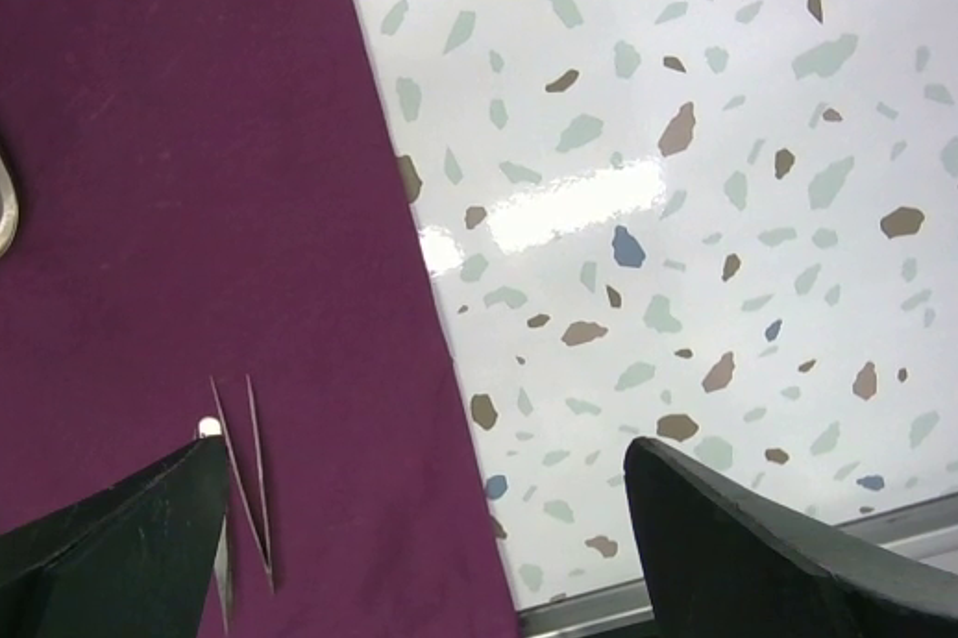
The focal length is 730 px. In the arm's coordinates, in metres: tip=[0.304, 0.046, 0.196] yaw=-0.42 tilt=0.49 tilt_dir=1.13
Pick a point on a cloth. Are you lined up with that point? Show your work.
Cloth: pixel (165, 69)
Going straight down, the gripper lands at: (424, 248)
Gap right in the picture ~ -0.103 m
Gap up in the picture ~ 0.074 m
Picture right, in the arm's axes = (cos(yaw), sin(yaw)) = (cos(-0.42), sin(-0.42)) = (0.913, -0.408)
Picture up, in the arm's axes = (-sin(yaw), cos(yaw)) = (0.408, 0.913)
Move = gap right * picture right + gap up * picture up = -0.103 * (0.913, -0.408) + 0.074 * (0.408, 0.913) = (-0.064, 0.110) m
New position = tip + move = (0.304, 0.046) + (-0.064, 0.110) = (0.240, 0.156) m
Length of the move = sqrt((-0.064)**2 + 0.110**2) = 0.127 m
Lined up (within 0.02 m)? 0.127 >= 0.02, so no
